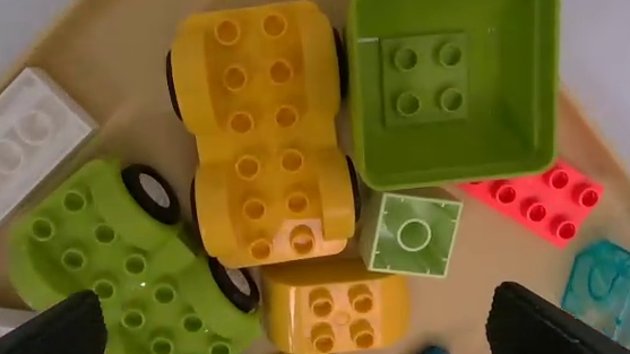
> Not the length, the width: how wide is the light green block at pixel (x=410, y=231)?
3.6 centimeters
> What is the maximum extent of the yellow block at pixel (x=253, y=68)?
9.4 centimeters
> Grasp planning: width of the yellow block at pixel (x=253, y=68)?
5.1 centimeters
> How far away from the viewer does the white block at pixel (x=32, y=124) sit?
16.9 centimeters
